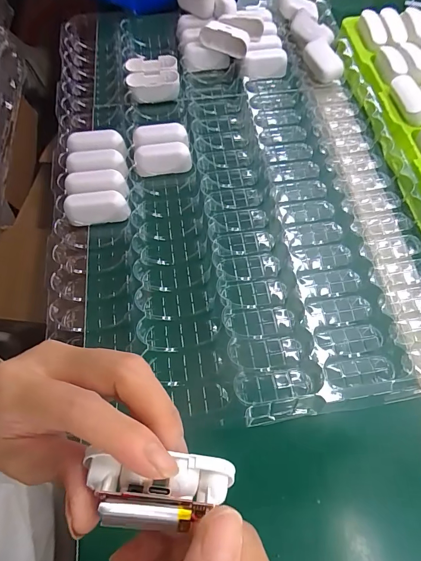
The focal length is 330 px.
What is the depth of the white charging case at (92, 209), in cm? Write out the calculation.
Edges: (64, 212), (129, 206)
Real size ≈ 6.9 cm
Size in the image = √((129 − 64)² + (212 − 206)²) = 65 px
Depth = focal length × real size ÷ size in the image = 330 × 6.9 ÷ 65 = 35.0 cm
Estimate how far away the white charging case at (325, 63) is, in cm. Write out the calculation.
Edges: (311, 41), (335, 81)
Real size ≈ 6.5 cm
Size in the image = √((335 − 311)² + (81 − 41)²) = 47 px
Depth = focal length × real size ÷ size in the image = 330 × 6.5 ÷ 47 = 45.6 cm
